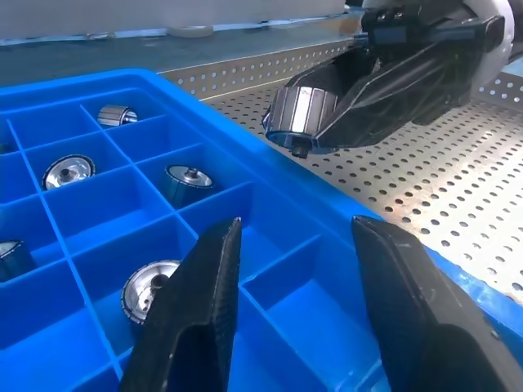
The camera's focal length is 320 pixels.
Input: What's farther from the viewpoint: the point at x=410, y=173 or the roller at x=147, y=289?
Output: the point at x=410, y=173
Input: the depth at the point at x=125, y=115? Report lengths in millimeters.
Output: 266 mm
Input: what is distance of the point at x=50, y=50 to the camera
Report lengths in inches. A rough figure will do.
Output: 20 in
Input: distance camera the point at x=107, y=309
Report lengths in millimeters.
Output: 159 mm
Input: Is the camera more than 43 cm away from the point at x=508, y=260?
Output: no
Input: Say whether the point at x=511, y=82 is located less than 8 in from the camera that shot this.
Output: no
